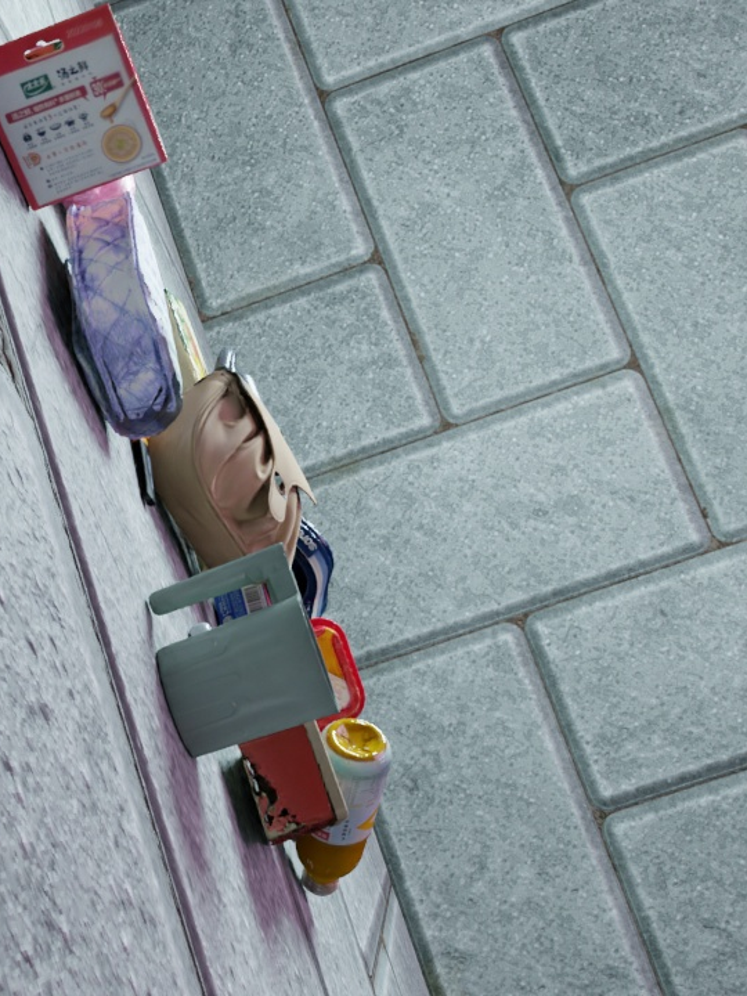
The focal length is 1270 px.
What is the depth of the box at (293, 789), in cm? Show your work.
Edge pixels: (277, 732), (309, 834)
True span: about 8.6 cm
Span in pixels = sqrt((309 - 277)^2 + (834 - 732)^2) = 107 px
Depth = focal length * true span / span in pixels = 1270 * 8.6 / 107 = 102.1 cm
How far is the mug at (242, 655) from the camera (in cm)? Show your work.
Edge pixels: (205, 571), (263, 737)
True span: about 11.9 cm
Span in pixels = sqrt((263 - 205)^2 + (737 - 571)^2) = 176 px
Depth = focal length * true span / span in pixels = 1270 * 11.9 / 176 = 85.9 cm
